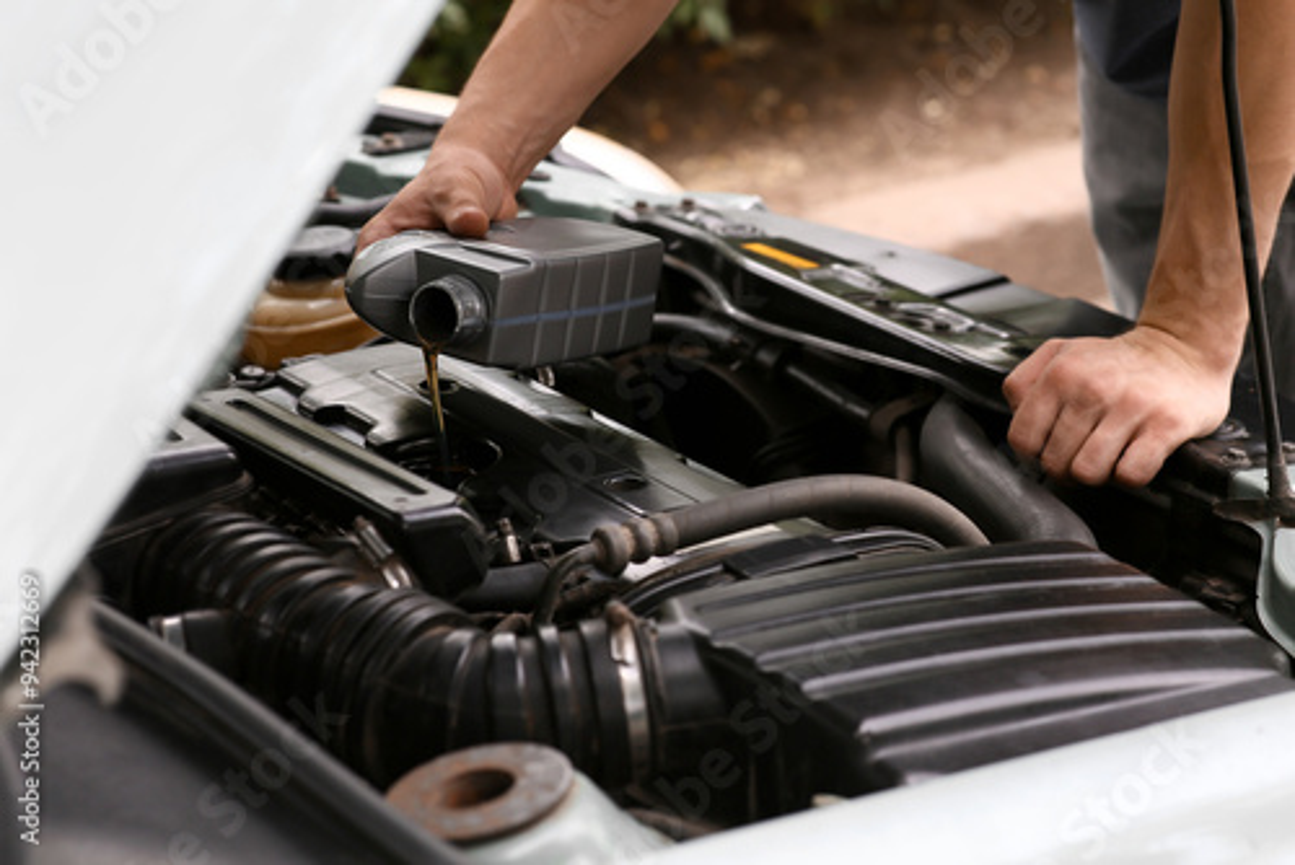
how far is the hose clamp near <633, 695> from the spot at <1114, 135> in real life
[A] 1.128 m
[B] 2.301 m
[A]
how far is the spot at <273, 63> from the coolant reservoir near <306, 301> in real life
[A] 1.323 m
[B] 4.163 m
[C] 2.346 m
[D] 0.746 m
[D]
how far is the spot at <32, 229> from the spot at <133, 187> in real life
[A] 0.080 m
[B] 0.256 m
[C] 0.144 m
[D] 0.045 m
[D]
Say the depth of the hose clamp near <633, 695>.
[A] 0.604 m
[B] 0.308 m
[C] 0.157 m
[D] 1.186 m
[D]
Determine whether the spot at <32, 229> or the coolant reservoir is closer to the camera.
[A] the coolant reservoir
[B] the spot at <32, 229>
[B]
